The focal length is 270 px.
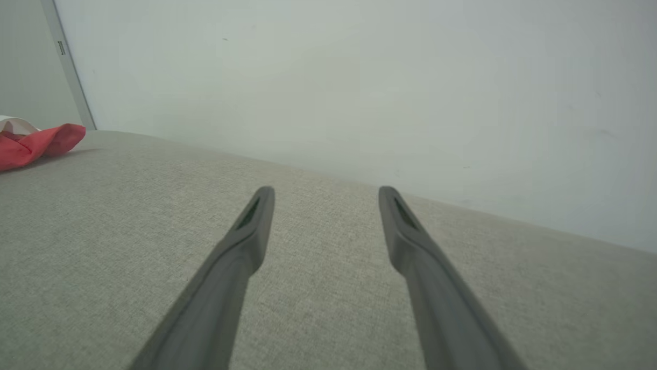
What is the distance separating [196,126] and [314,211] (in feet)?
1.772

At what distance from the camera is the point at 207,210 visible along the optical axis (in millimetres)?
245

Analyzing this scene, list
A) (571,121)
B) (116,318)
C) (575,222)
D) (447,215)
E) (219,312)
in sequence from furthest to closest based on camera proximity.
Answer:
1. (575,222)
2. (571,121)
3. (447,215)
4. (116,318)
5. (219,312)

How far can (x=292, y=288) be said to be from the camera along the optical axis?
6.77 inches

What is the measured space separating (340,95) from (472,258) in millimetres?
359

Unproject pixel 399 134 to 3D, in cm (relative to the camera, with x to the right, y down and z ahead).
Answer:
(12.6, -9.0, 46.2)

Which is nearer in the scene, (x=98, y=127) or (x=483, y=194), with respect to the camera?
(x=483, y=194)

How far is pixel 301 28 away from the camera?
45.0 centimetres

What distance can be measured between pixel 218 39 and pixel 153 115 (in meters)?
0.334

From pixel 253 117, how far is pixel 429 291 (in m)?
0.566

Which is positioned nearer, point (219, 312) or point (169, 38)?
point (219, 312)

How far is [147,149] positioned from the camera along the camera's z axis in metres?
0.392

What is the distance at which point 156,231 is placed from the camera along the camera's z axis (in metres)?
0.214

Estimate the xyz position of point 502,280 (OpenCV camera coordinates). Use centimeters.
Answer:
(12.6, 6.9, 18.8)

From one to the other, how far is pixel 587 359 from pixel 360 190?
219 mm

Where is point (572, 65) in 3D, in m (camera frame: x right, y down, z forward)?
(0.324, -0.158, 0.332)

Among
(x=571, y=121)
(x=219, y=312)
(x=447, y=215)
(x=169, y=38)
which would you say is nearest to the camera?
(x=219, y=312)

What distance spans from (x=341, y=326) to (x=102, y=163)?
371 mm

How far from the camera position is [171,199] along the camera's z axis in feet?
0.852

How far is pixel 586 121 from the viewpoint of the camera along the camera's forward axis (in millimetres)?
350

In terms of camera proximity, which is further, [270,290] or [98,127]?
[98,127]

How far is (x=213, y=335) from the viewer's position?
6.0 centimetres

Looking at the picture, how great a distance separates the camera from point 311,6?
427 millimetres
